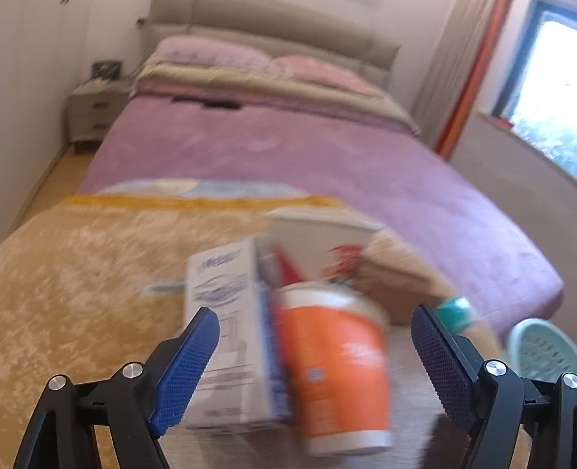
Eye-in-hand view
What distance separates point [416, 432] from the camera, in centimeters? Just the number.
17.4
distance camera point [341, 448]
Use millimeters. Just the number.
125
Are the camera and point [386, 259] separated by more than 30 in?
No
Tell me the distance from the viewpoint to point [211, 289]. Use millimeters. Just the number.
190
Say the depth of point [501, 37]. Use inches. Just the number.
56.6
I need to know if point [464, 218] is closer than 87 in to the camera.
Yes
